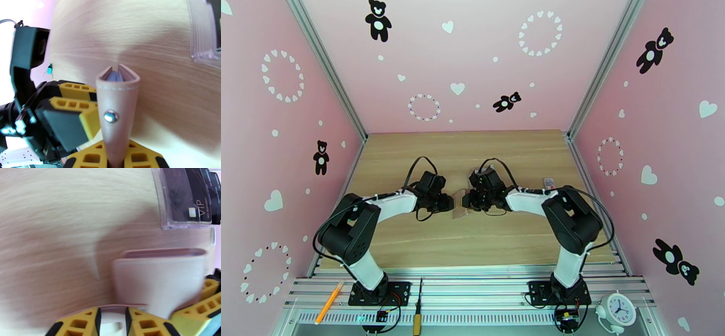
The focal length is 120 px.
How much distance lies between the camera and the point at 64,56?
28.5 centimetres

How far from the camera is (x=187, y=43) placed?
0.238ft

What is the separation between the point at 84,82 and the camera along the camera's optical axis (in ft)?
0.684

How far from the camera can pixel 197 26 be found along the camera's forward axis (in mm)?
61

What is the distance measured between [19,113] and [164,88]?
157 mm

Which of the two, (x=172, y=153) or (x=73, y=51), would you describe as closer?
(x=172, y=153)

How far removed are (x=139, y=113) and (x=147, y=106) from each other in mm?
15

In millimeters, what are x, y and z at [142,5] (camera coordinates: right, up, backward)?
(29, 84, -94)

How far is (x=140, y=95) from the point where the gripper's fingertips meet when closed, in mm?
55

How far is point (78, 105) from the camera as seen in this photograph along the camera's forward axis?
0.109 meters

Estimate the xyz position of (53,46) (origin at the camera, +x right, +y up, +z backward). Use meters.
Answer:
(-0.235, 0.156, -0.384)

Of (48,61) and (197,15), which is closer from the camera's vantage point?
(197,15)

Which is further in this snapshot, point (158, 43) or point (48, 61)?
point (48, 61)

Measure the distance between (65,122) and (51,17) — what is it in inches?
23.39

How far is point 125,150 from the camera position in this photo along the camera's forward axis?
0.060 meters

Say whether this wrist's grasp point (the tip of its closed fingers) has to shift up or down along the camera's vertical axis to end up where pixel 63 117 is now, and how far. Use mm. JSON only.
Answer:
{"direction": "up", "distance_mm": 22}

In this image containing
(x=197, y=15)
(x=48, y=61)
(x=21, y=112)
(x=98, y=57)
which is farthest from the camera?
(x=48, y=61)

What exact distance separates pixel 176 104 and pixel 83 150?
8.3 cm

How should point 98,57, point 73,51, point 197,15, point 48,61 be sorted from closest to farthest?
point 197,15
point 98,57
point 73,51
point 48,61

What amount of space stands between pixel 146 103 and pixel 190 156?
76mm

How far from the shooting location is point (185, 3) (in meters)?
0.061

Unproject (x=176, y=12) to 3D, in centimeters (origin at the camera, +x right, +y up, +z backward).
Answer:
(5.3, 6.3, -7.1)

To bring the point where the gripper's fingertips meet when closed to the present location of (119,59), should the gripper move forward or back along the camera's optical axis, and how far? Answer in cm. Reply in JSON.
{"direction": "forward", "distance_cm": 4.3}

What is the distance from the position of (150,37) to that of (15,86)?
0.150 metres

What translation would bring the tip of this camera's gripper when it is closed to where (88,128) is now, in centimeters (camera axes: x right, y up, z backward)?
(-2.6, 1.0, -1.3)

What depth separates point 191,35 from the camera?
0.223 feet

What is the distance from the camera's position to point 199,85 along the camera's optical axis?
71 millimetres
